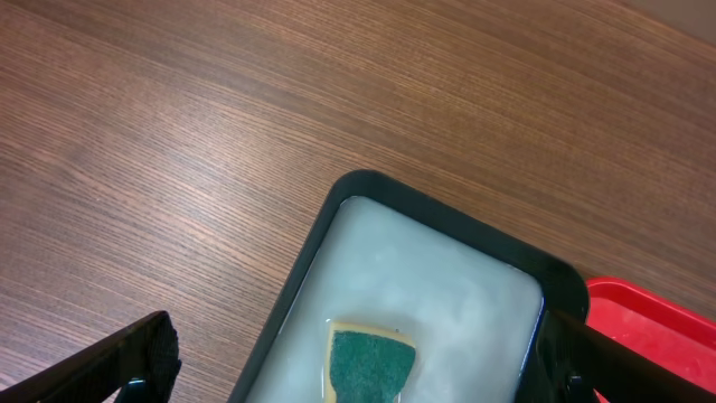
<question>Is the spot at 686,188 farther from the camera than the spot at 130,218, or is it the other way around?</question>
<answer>The spot at 686,188</answer>
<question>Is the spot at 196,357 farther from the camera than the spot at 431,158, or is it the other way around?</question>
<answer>The spot at 431,158</answer>
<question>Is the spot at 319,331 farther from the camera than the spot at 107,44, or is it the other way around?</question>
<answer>The spot at 107,44</answer>
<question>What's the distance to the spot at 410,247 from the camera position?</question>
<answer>Roughly 27.2cm</answer>
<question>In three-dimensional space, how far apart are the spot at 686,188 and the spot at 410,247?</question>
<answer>Roughly 25.6cm</answer>
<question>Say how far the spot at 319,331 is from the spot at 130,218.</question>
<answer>Roughly 15.8cm</answer>
